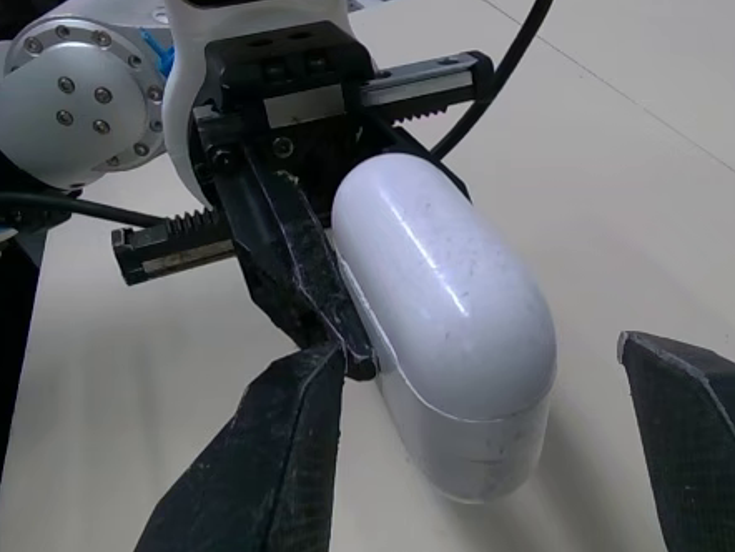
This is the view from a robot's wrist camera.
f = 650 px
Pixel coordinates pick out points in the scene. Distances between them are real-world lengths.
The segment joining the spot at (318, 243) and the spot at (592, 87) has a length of 36 centimetres.
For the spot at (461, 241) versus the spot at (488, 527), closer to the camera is the spot at (461, 241).
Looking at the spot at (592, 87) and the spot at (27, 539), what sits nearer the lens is the spot at (27, 539).
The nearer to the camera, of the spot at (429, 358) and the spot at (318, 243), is the spot at (429, 358).
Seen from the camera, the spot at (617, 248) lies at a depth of 31 centimetres.
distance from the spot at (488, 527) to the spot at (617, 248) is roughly 16 centimetres
